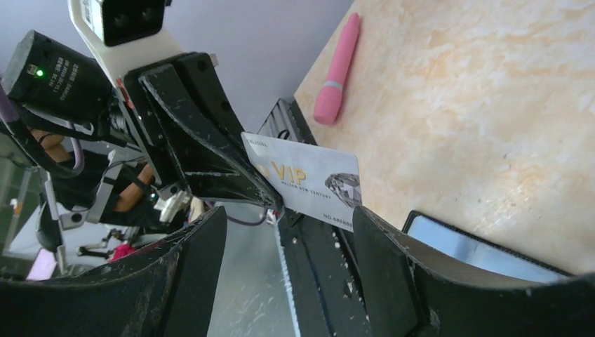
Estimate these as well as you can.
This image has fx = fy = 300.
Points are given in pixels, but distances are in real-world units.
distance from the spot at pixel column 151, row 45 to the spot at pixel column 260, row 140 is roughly 10.7 cm
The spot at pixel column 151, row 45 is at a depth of 20.9 cm.
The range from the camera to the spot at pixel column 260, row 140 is 18.7 cm.
